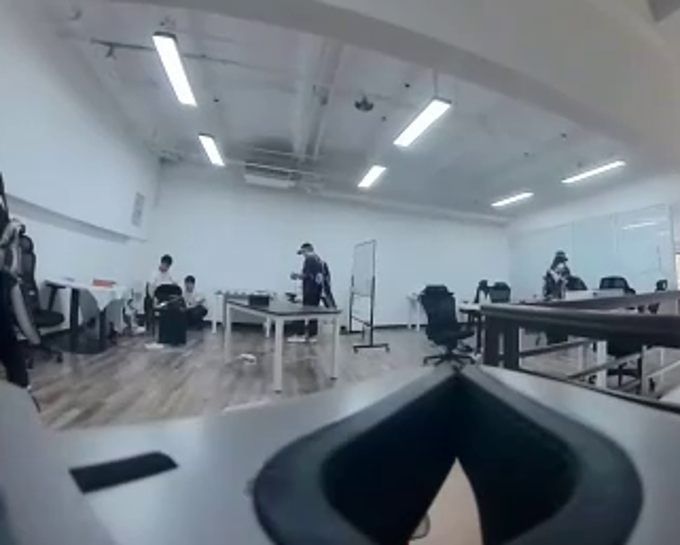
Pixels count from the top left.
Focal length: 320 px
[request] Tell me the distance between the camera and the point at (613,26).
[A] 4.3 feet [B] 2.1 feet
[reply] A
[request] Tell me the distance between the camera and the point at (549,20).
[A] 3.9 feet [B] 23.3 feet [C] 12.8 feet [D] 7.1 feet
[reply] A
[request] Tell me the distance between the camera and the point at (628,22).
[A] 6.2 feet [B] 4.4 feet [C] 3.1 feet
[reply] B
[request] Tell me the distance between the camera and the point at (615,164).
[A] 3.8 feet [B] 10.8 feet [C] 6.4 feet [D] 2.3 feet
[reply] B
